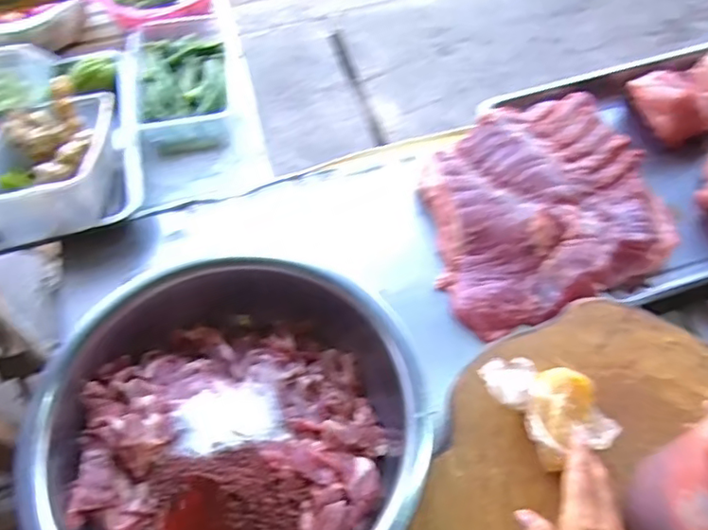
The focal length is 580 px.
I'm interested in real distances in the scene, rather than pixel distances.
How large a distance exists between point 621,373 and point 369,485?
28.6 centimetres

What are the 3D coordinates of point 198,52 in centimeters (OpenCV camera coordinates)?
(-26.2, -35.7, 97.7)

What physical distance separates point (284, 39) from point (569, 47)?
3.397 ft

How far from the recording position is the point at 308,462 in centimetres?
57.1

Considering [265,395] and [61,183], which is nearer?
[265,395]

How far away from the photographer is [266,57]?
7.012 feet

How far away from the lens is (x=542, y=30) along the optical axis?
7.149ft

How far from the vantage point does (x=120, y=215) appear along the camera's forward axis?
801 mm

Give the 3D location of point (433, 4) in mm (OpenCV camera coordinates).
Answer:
(304, -990, 2208)

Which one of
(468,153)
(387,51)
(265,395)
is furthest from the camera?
(387,51)

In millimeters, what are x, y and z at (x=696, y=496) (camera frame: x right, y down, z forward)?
(233, 158, 396)

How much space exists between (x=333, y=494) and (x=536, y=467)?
0.643 ft

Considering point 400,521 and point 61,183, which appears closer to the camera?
point 400,521

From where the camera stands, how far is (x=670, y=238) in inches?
29.94

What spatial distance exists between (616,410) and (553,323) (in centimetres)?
10.7

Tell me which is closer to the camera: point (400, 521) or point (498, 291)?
point (400, 521)

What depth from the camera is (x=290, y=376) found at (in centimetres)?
64.3

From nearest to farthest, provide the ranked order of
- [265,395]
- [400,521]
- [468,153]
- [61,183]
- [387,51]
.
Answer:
[400,521] < [265,395] < [61,183] < [468,153] < [387,51]

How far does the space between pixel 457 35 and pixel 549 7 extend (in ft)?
1.187

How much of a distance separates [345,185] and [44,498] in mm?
552

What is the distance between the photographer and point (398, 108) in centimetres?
195.4

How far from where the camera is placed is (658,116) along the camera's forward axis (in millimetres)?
873

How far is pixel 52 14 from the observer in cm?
102.9
